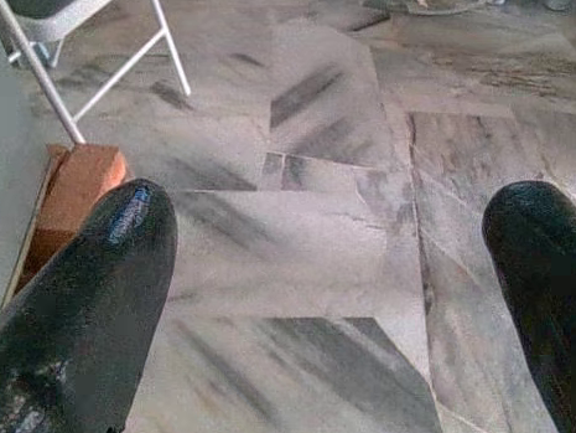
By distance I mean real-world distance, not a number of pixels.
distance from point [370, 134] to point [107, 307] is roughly 126.6 centimeters
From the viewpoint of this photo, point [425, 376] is 87.6 centimeters away.
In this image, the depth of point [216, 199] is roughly 111.8 centimeters.
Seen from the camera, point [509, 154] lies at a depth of 127.2 centimeters.
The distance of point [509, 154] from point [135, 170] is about 92.6 centimeters.
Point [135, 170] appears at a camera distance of 116.5 centimeters.
